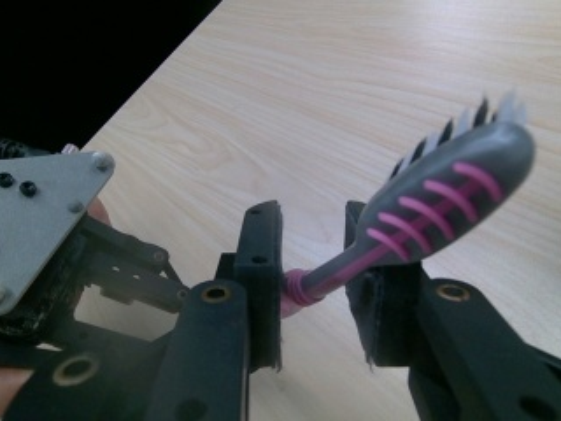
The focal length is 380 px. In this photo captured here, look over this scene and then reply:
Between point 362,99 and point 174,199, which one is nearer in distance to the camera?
point 362,99

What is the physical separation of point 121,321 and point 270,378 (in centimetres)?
14.4

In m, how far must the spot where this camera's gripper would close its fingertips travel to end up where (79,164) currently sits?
0.080

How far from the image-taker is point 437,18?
32.1 centimetres

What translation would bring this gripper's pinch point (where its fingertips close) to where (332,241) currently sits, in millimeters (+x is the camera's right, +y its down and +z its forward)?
(26, 14, 143)

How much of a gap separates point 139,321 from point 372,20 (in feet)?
1.104

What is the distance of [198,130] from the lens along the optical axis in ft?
1.288

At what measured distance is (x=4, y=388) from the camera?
14.0 centimetres

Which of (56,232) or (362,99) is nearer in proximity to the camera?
(56,232)

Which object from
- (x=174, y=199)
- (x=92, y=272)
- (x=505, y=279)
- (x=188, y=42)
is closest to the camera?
(x=92, y=272)

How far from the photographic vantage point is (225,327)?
0.209 feet

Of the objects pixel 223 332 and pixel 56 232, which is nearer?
pixel 223 332

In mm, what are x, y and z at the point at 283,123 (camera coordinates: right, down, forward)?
(2, -77, 339)

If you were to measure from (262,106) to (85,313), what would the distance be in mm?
246

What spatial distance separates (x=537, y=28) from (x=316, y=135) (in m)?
0.174

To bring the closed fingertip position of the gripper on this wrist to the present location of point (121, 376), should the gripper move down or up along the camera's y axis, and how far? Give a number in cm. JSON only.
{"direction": "down", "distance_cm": 1.8}

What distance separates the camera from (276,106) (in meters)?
0.356

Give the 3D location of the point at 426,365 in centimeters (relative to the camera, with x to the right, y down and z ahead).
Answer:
(2.7, 2.9, 7.1)

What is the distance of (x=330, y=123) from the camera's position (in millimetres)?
313

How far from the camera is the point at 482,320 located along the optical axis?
63mm

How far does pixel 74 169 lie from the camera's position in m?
0.126

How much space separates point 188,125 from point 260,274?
35.7cm

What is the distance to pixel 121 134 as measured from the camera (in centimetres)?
46.3

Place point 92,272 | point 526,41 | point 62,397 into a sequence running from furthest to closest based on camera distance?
point 526,41, point 92,272, point 62,397

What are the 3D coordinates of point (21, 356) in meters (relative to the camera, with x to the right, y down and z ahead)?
(-0.099, 0.056, 0.145)

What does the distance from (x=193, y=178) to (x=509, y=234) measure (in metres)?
0.258

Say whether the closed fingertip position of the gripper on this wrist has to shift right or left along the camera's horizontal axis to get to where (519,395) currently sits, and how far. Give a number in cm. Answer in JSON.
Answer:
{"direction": "right", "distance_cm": 2.2}
